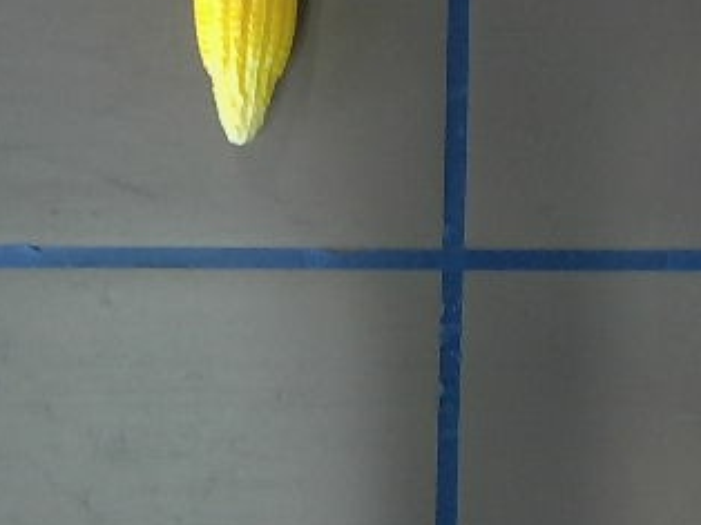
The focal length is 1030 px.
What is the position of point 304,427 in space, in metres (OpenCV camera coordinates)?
(-0.021, 0.076, 0.480)

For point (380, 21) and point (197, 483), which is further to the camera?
point (197, 483)

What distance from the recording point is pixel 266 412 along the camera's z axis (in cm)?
47.9

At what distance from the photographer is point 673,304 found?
47.6cm

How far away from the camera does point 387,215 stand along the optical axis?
0.465 metres

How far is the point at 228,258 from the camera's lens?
466mm

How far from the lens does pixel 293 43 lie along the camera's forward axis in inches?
17.78

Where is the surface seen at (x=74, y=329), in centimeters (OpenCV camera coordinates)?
(-12.6, 3.0, 46.9)

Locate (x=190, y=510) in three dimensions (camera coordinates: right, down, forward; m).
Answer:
(-0.075, 0.115, 0.485)

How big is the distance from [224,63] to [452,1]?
10.7 cm

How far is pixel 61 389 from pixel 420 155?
196 mm

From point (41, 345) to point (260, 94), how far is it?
0.510ft

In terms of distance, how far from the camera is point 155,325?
0.470 metres

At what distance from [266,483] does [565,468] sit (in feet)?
0.456

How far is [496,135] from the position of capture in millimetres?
461

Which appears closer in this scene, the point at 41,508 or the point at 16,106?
the point at 16,106

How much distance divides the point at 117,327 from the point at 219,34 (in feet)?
0.473

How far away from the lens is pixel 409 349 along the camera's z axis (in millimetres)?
476

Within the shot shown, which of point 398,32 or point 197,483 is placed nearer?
point 398,32

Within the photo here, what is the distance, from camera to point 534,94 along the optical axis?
458 millimetres

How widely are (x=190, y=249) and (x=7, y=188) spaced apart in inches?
3.39
